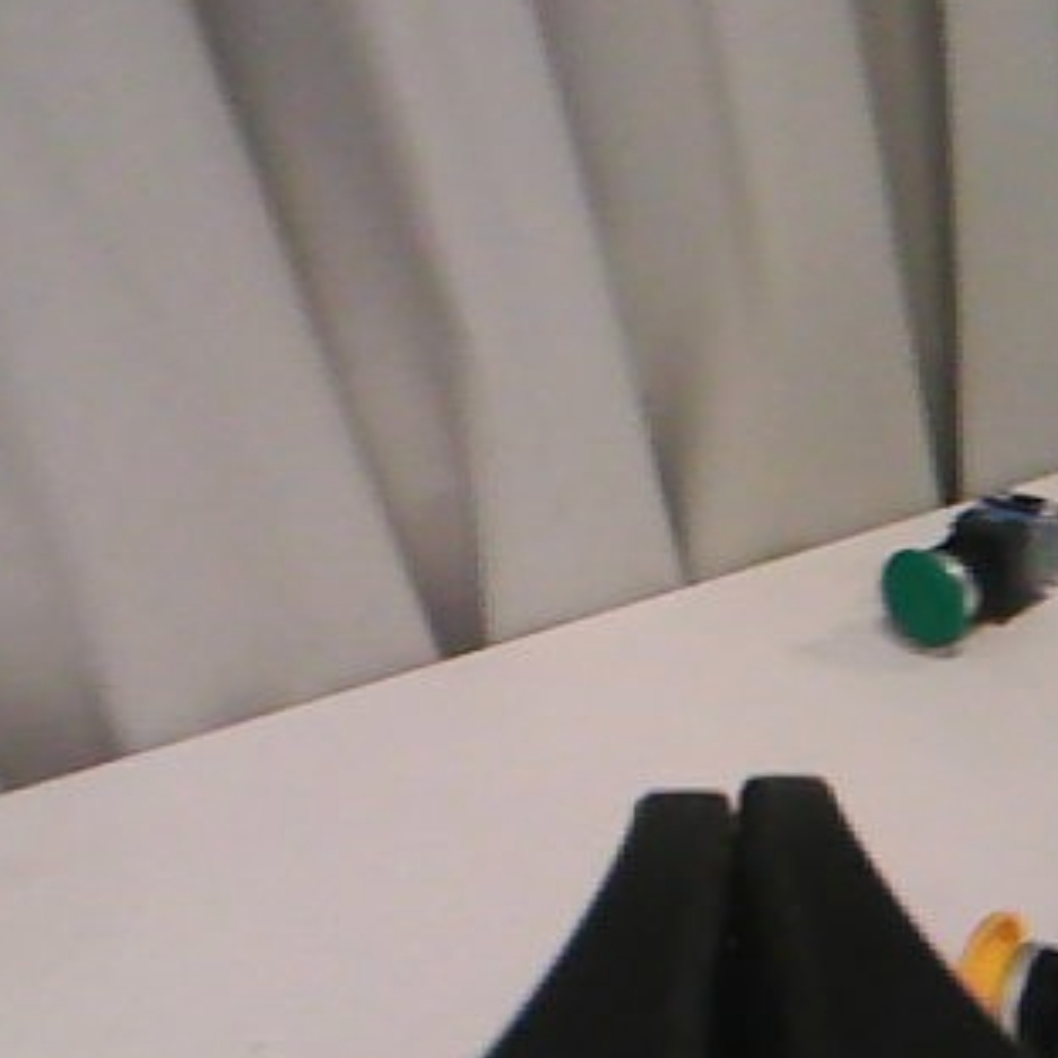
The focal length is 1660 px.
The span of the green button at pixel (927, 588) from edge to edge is 3.4 cm.
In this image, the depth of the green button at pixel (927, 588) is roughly 58.3 cm.
